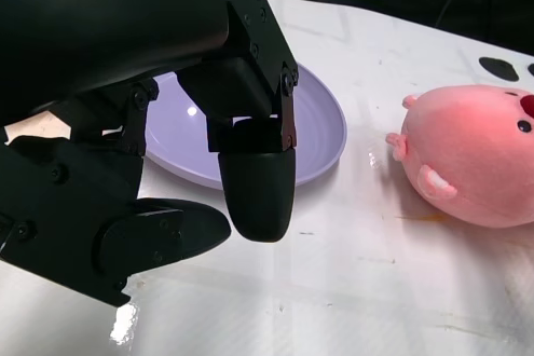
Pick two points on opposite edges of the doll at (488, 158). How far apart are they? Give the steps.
Physical span ≈ 10.1 cm
Edge pixels: (471, 224), (508, 88)
Span in pixels = sqrt((508 - 471)^2 + (224 - 88)^2) = 141 px
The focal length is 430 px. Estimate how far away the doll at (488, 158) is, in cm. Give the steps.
Depth = focal length * physical span / span in pixels = 430 * 10.1 / 141 = 30.8 cm
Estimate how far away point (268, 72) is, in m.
0.12
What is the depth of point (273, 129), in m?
0.14
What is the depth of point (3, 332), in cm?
21.2
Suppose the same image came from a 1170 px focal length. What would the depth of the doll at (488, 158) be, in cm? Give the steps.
Depth = focal length * physical span / span in pixels = 1170 * 10.1 / 141 = 83.8 cm
